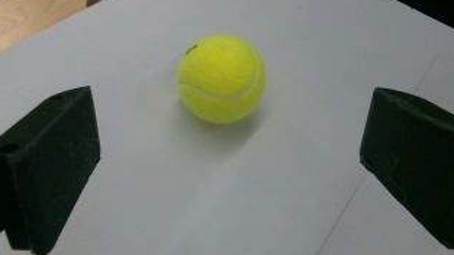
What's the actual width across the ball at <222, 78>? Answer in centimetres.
~6.2 centimeters

